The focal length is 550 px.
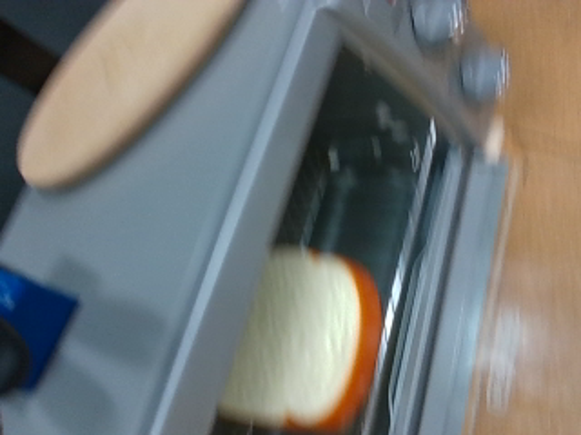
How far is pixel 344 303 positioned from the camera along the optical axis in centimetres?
29.9

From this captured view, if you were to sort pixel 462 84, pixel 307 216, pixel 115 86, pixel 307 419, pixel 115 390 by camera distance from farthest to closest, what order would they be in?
pixel 307 216
pixel 462 84
pixel 115 86
pixel 307 419
pixel 115 390

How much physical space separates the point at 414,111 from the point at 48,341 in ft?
0.81

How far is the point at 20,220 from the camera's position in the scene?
34.3 centimetres

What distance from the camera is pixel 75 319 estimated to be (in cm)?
26.7

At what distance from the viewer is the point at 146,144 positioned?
0.30 metres

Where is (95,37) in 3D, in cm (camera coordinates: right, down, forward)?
(-13.4, -11.8, 36.6)

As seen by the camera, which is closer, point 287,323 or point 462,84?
point 287,323

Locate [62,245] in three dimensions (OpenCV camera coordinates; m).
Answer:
(-0.128, 0.016, 0.302)

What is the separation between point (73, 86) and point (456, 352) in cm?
29.0

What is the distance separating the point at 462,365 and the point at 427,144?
0.14 meters

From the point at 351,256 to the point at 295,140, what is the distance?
0.584 feet

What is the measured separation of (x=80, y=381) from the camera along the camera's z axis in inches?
9.71

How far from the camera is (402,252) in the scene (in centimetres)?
36.7

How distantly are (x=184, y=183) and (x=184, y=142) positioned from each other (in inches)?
1.06

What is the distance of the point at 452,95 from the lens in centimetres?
35.5

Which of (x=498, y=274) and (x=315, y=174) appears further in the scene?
(x=315, y=174)

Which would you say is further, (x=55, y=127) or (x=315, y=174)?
(x=315, y=174)

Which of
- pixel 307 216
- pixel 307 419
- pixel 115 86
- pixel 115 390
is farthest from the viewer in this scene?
pixel 307 216

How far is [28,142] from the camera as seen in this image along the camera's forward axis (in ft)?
1.16

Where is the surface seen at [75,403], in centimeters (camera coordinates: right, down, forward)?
(-9.7, 8.1, 24.2)

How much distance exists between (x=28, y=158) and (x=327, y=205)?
0.22 metres

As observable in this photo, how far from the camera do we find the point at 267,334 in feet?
1.04
